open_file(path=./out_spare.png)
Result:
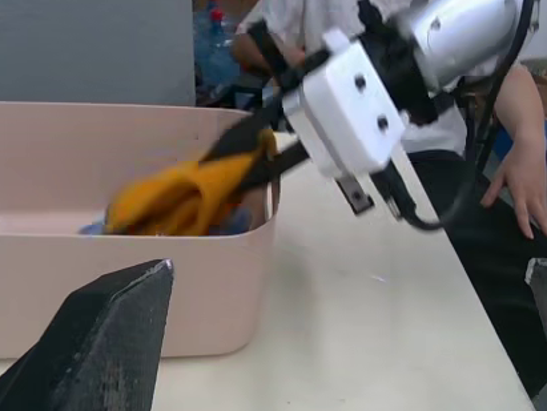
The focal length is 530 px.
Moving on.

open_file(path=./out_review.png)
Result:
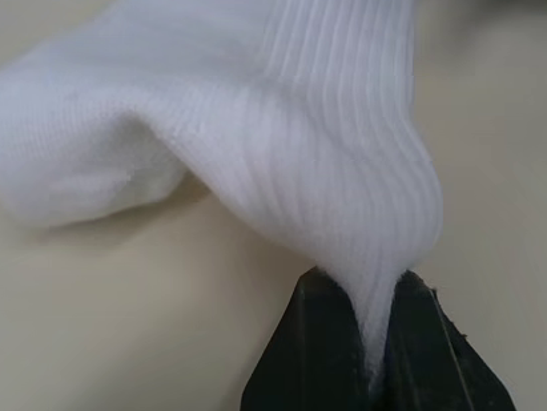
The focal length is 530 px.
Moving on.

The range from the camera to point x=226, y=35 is 13.6 cm.
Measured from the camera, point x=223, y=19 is 14.1 cm away.
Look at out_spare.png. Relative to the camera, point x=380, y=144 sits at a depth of 21.6 cm.
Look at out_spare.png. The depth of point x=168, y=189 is 28.6 cm.
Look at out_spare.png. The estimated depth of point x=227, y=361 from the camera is 31.7 cm.
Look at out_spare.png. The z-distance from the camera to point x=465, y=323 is 34.5 cm.
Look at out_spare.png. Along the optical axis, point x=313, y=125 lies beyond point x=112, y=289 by 13.6 cm.
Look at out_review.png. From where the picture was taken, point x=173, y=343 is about 10.4 cm away.
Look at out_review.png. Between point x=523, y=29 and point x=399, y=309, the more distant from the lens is point x=523, y=29.
